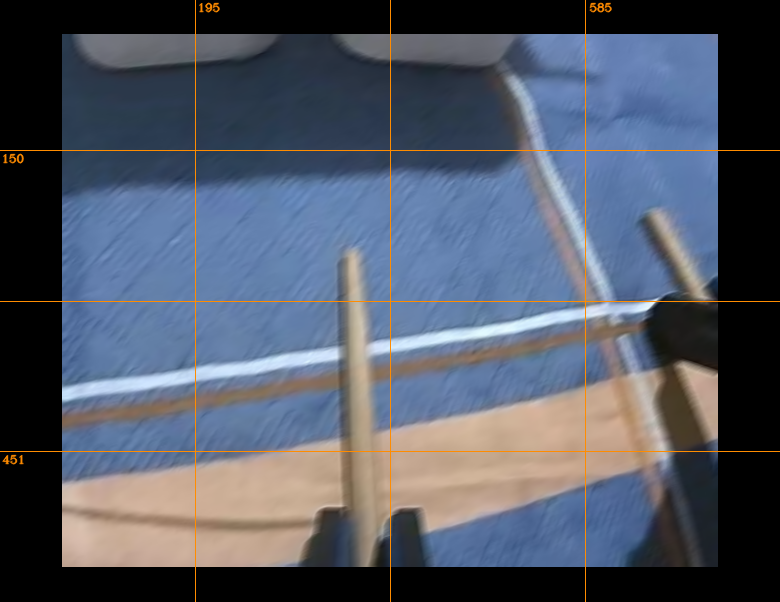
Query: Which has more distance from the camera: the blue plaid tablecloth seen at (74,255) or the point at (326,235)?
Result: the point at (326,235)
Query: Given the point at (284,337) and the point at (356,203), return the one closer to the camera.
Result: the point at (284,337)
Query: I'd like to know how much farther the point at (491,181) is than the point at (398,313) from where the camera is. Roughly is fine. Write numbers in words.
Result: three centimetres
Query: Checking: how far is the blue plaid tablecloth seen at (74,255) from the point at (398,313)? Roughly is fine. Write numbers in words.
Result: eight centimetres
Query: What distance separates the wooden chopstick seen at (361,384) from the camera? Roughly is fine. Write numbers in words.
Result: fourteen centimetres
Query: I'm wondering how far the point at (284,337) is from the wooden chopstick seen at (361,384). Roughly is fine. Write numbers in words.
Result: two centimetres
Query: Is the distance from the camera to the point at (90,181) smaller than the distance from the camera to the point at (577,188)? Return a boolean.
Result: true
